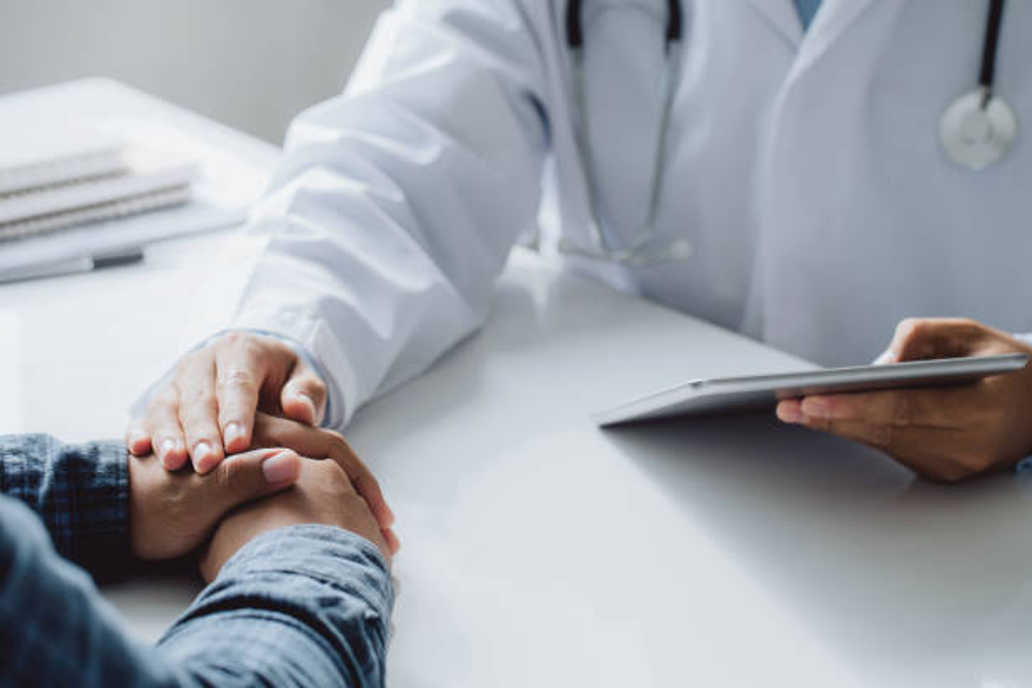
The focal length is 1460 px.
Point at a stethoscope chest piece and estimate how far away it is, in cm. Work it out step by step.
Pixel: (978, 130)
Edge pixels: (951, 159), (1002, 100)
Apparent size = sqrt((1002 - 951)**2 + (159 - 100)**2) = 78 px
True size ~ 5.1 cm
Distance = focal length * true size / apparent size = 1460 * 5.1 / 78 = 95.5 cm
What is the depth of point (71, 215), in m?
1.166
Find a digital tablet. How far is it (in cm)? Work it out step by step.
Pixel: (801, 385)
Edge pixels: (592, 415), (1027, 358)
Apparent size = sqrt((1027 - 592)**2 + (415 - 358)**2) = 439 px
True size ~ 22.3 cm
Distance = focal length * true size / apparent size = 1460 * 22.3 / 439 = 74.2 cm
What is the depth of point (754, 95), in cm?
104.9
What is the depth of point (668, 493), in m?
0.785
